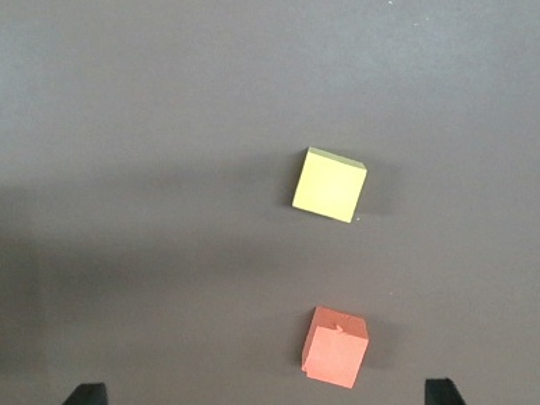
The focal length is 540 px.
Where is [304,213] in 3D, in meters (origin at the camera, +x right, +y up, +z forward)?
(0.039, -0.012, 0.616)

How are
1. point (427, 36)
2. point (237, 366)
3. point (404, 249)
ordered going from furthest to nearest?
point (237, 366) → point (404, 249) → point (427, 36)

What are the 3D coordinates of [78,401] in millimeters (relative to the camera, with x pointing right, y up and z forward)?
(-55, -57, 160)

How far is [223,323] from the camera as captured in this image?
65.2cm

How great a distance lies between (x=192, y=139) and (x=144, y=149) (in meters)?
0.057

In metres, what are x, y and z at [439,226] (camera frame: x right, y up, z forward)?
(0.193, -0.027, 0.605)

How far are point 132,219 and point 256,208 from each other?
145mm

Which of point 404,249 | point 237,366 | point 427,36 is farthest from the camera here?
point 237,366

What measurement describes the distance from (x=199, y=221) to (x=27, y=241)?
0.682 feet

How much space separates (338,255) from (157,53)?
30.3 cm

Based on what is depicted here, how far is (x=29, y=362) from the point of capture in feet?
2.246

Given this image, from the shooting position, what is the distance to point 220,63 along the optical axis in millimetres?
588

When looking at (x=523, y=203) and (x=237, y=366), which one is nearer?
(x=523, y=203)

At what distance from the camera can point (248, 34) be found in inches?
22.80

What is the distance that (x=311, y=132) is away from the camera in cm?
59.5

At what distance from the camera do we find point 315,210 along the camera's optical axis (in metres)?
0.554

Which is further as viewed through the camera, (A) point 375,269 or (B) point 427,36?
(A) point 375,269

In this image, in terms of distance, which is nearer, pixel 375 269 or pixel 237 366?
pixel 375 269

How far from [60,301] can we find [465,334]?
1.596 feet

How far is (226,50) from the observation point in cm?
58.5

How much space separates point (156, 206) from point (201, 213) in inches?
2.04

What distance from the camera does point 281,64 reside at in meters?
0.583

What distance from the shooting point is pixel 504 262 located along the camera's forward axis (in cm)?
60.8
